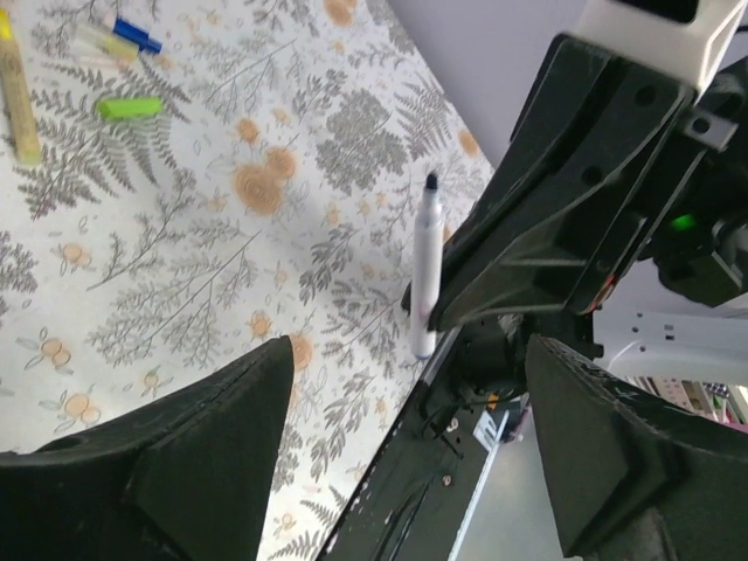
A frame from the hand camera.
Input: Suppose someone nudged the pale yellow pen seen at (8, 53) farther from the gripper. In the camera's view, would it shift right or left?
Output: left
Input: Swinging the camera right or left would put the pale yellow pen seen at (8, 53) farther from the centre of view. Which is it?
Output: right
